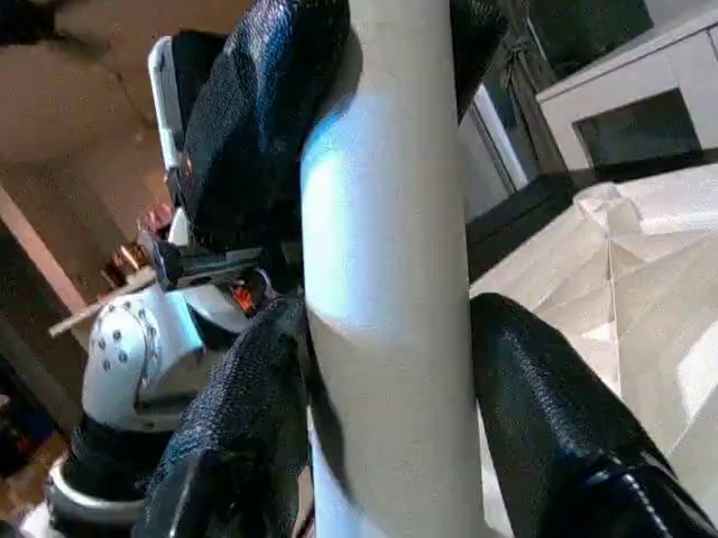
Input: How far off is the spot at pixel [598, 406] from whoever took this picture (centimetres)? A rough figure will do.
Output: about 7 cm
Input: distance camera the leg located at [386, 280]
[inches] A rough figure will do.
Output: about 4 in
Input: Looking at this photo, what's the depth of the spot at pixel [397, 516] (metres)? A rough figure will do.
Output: about 0.09 m
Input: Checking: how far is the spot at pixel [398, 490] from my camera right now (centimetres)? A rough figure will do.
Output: about 9 cm
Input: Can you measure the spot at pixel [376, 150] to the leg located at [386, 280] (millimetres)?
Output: about 27 mm
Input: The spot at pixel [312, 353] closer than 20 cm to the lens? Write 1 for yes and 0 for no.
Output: 1
